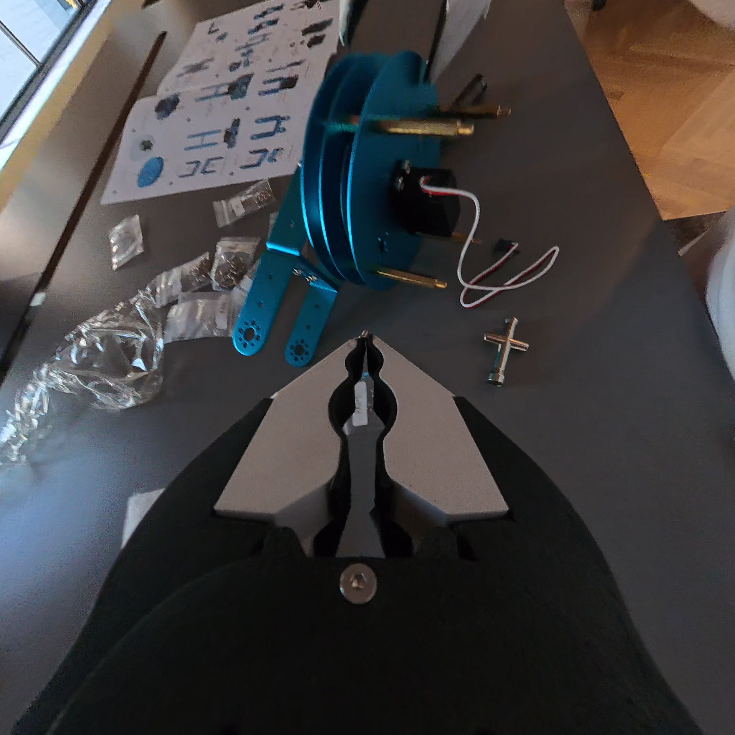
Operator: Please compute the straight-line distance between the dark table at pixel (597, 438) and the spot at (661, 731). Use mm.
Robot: 158 millimetres
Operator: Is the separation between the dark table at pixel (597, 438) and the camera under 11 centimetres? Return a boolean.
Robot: false
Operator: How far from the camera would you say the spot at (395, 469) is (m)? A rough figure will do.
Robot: 0.07 metres
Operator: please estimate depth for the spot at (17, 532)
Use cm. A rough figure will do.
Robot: 24 centimetres
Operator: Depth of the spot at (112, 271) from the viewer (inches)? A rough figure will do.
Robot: 13 inches
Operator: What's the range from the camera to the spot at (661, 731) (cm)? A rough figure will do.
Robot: 4 centimetres
